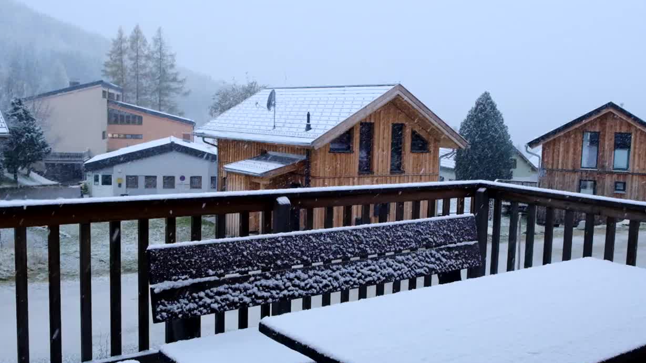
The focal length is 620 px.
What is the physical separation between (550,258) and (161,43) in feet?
180

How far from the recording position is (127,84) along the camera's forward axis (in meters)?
54.5

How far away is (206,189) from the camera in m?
27.6

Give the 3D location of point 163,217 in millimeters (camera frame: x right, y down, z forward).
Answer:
(-663, 148, 2599)

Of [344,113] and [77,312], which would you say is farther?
[344,113]

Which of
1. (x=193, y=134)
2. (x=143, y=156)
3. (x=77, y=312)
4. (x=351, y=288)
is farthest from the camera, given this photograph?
(x=143, y=156)

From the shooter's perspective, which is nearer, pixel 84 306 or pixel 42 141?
pixel 84 306

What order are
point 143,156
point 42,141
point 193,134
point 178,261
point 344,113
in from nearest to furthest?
point 178,261, point 344,113, point 193,134, point 143,156, point 42,141

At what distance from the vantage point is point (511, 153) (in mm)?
29350

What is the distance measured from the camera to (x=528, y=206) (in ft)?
12.4

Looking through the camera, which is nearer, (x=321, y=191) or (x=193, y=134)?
(x=321, y=191)

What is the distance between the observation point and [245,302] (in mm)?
2333

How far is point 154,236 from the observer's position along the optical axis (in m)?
18.1

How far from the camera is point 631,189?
69.4 ft

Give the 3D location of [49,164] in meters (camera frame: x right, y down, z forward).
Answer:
(-15.44, -0.95, 35.44)

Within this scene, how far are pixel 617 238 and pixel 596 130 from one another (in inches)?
149

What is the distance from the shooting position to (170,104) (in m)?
55.3

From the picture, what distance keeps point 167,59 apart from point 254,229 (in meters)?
41.2

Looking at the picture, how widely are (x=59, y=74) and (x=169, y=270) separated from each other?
74719 mm

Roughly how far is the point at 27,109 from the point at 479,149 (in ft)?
73.7

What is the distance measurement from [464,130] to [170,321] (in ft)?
88.3

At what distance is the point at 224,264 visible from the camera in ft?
7.55

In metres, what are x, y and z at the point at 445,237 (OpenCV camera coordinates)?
(0.57, 0.26, 2.90)
